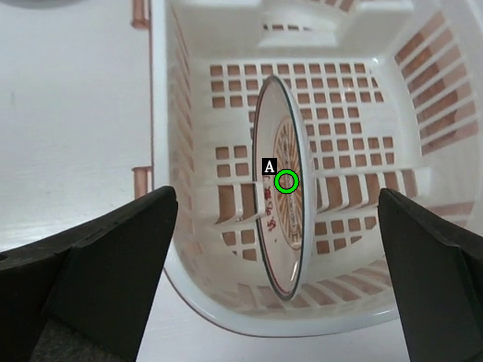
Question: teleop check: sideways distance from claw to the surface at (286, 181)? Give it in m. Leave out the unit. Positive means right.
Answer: 0.002

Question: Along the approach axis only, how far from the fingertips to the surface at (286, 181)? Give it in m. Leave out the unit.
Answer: 0.118

